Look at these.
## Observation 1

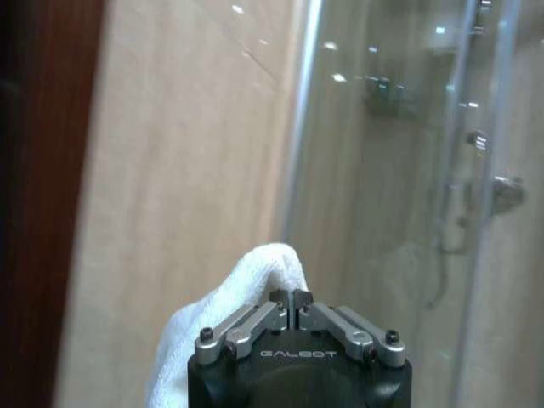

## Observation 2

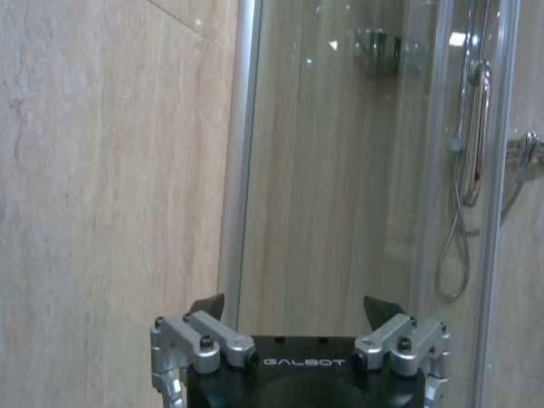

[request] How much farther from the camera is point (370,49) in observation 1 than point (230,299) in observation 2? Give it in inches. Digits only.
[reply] 5.0
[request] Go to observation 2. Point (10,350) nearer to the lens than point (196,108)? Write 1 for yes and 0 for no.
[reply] 1
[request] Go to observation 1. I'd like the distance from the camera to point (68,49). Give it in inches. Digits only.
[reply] 13.5
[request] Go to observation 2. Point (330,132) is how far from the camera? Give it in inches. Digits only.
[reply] 19.9
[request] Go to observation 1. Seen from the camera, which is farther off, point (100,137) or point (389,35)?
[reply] point (389,35)
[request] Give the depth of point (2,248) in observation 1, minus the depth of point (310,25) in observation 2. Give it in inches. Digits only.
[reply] -9.3
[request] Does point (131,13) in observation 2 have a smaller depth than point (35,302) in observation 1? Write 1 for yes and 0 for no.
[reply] 0
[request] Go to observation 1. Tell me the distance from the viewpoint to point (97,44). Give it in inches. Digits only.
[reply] 14.3
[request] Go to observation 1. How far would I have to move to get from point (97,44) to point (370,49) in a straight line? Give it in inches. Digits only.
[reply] 25.2
